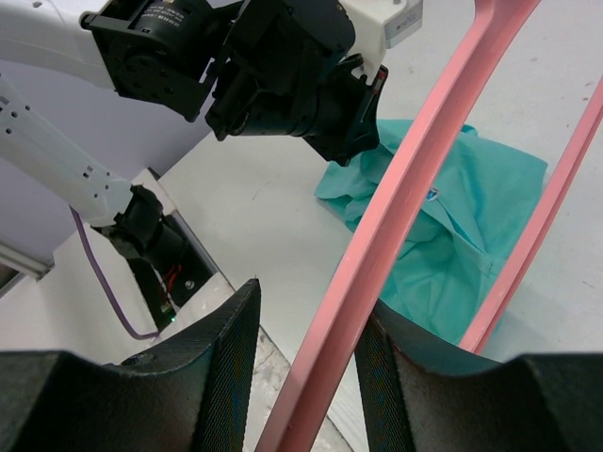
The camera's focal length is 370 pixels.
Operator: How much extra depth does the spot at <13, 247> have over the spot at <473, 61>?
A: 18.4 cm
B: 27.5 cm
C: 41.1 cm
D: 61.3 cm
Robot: D: 61.3 cm
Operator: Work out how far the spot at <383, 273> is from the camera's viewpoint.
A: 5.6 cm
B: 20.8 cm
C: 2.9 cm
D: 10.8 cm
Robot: D: 10.8 cm
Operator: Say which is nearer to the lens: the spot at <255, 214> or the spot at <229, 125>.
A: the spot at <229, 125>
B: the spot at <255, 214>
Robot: A: the spot at <229, 125>
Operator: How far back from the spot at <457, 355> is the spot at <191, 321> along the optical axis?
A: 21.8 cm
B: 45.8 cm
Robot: B: 45.8 cm
